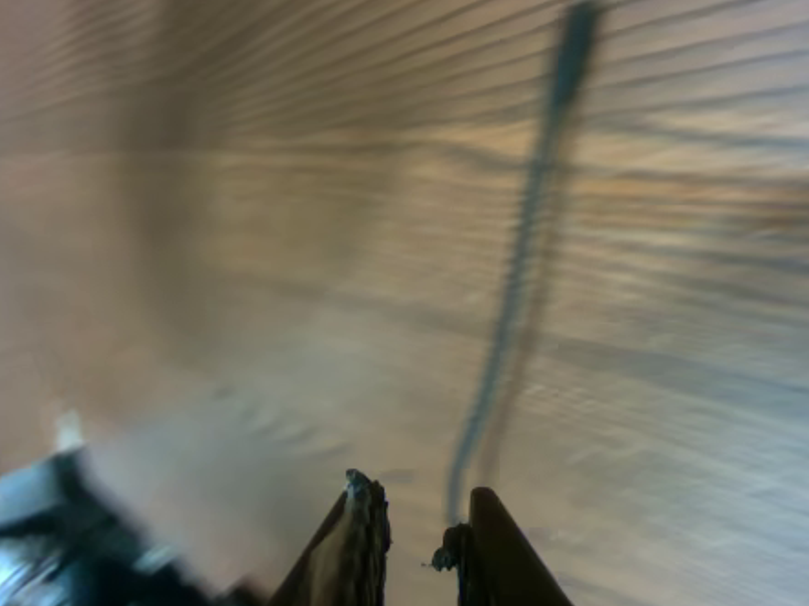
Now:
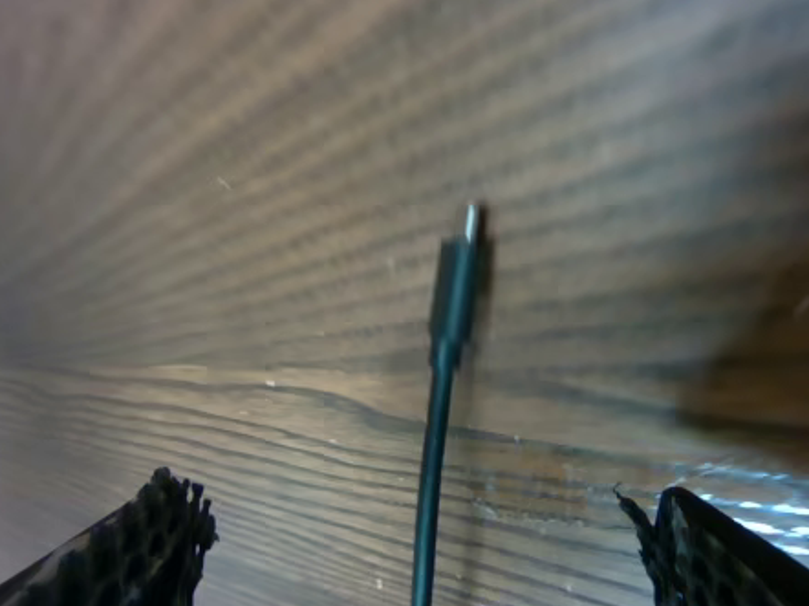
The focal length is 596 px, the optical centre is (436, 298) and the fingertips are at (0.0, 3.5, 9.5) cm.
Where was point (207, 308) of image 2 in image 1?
[361, 81]
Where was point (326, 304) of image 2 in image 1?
[462, 70]
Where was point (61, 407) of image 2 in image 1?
[222, 177]
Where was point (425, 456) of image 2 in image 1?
[527, 189]
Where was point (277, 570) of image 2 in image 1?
[397, 294]
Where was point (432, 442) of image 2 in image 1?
[533, 177]
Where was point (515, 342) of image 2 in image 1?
[609, 90]
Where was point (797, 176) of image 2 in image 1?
out of view
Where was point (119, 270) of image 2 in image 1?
[287, 52]
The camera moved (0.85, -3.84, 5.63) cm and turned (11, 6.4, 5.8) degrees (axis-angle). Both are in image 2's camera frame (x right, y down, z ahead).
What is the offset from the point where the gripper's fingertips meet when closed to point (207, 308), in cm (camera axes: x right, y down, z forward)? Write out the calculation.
In image 1: (361, 81)
Lens distortion: small
Without the rotation = (361, 81) rotated by (-11, -6.4, -5.8) degrees = (282, 212)
Parallax in y = 212 - 308 = -96 px
Pixels from centre = 212 - 298 = -86 px
Depth = (focal length * move down - pixels from centre * move ahead) / parallax = (596 * (-3.84) - (-86) * 5.63) / (-96) = (-2288.64 - (-484.18)) / (-96) = -1804.46 / (-96) = 18.8 cm
Right of the camera = (x - centre x) * depth / focal length = (207 - 436) * 18.8 / 596 = -7.2 cm
Down from the camera = (y - centre y) * depth / focal length = (308 - 298) * 18.8 / 596 = 0.3 cm
From the fingertips = (right, down, depth) - fingertips = (-7.2, 0.3, 18.8) - (0.0, 3.5, 9.5) = (-7.2, -3.2, 9.3) cm
Between the fingers? no
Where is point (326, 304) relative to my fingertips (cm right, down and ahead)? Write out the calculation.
In image 1: (462, 70)
Lens distortion: small
Without the rotation = (462, 70) rotated by (-11, -6.4, -5.8) degrees = (379, 195)
Parallax in y = 195 - 304 = -109 px
Pixels from centre = 195 - 298 = -103 px
Depth = (focal length * move down - pixels from centre * move ahead) / parallax = (596 * (-3.84) - (-103) * 5.63) / (-109) = (-2288.64 - (-579.89)) / (-109) = -1708.75 / (-109) = 15.7 cm
Right of the camera = (x - centre x) * depth / focal length = (326 - 436) * 15.7 / 596 = -2.9 cm
Down from the camera = (y - centre y) * depth / focal length = (304 - 298) * 15.7 / 596 = 0.2 cm
From the fingertips = (right, down, depth) - fingertips = (-2.9, 0.2, 15.7) - (0.0, 3.5, 9.5) = (-2.9, -3.3, 6.2) cm
Between the fingers? no
